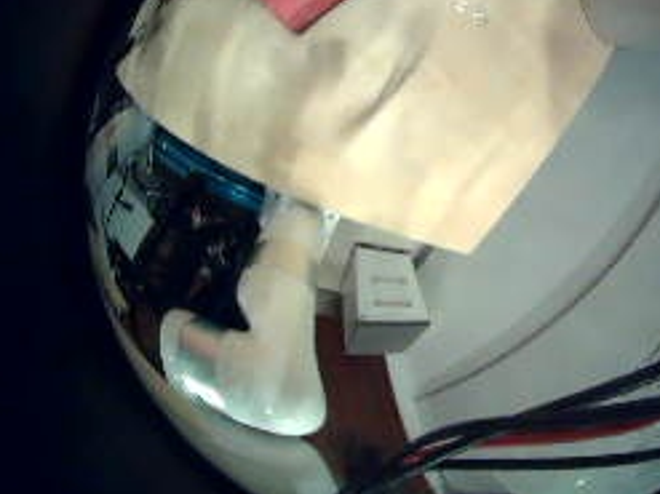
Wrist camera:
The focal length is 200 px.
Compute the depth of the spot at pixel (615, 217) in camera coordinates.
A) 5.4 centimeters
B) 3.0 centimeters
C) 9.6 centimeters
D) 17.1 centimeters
D
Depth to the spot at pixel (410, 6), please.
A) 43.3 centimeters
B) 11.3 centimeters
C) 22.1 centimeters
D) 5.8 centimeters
B
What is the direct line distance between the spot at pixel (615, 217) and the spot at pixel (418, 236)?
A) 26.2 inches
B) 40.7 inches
A
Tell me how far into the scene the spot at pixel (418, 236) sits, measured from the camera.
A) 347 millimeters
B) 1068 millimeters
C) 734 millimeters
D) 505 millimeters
A
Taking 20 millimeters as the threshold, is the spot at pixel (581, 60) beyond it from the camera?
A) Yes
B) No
A
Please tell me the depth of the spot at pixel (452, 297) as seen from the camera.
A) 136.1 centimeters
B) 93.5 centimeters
B
